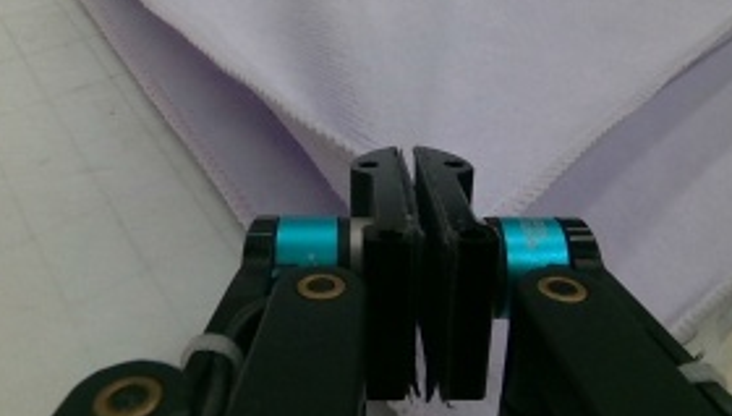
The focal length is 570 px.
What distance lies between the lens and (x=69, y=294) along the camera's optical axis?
13.4 cm

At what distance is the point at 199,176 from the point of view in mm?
161

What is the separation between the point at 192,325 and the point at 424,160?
72mm

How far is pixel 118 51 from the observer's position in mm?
187

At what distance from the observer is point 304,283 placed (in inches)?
2.86

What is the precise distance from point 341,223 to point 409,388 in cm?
2.6

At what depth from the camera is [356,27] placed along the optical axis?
193mm

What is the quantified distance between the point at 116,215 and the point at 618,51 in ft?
0.618

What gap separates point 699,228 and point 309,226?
143 millimetres

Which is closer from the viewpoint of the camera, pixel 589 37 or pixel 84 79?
pixel 84 79

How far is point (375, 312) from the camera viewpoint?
0.082 metres

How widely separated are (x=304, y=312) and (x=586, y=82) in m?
0.171

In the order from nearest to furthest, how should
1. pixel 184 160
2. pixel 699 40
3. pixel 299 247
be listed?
pixel 299 247 → pixel 184 160 → pixel 699 40

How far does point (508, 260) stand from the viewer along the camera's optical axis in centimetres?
8.1

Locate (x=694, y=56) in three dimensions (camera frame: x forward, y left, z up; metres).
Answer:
(0.221, -0.129, 0.060)

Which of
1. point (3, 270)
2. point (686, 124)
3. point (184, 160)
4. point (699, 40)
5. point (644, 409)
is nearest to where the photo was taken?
point (644, 409)

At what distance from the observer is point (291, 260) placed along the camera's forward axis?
8.3 cm

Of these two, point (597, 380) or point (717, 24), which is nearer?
point (597, 380)

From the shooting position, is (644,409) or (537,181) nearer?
(644,409)

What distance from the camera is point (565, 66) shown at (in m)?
0.208

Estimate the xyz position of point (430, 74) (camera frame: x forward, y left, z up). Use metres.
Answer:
(0.191, -0.022, 0.045)

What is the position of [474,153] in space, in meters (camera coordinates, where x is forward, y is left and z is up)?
(0.175, -0.033, 0.017)
